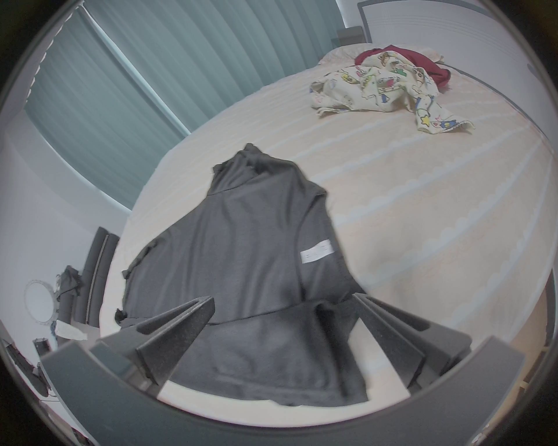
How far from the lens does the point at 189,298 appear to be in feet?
0.679

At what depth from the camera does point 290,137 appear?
1.020ft

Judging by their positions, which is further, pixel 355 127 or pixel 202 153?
pixel 202 153

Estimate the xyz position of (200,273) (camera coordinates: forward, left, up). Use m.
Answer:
(0.220, 0.127, -0.081)

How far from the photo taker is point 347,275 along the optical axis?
0.139 meters

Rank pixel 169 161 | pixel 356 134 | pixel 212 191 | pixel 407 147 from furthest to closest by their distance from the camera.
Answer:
pixel 169 161
pixel 212 191
pixel 356 134
pixel 407 147

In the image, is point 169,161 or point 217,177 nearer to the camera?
point 217,177

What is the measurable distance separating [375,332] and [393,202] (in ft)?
0.502

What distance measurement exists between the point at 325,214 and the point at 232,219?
0.151 meters

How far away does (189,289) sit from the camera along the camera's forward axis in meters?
0.212

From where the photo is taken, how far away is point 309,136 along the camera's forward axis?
28.5 centimetres

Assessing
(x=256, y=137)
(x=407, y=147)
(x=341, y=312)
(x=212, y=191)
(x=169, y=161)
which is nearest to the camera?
(x=341, y=312)

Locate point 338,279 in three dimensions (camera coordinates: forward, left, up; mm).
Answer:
(138, -59, -55)

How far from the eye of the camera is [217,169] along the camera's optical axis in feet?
1.048

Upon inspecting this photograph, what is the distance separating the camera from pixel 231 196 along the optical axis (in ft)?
0.907

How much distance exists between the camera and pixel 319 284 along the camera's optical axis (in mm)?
140

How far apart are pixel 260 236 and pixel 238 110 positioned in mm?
837

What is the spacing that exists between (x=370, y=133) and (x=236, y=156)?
0.293 meters

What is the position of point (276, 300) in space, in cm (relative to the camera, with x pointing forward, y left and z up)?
(15.4, 0.2, -8.4)

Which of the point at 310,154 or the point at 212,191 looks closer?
the point at 310,154

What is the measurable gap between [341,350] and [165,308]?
0.294 m

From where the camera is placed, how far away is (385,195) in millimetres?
164

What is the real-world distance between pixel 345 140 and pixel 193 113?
59.83 inches
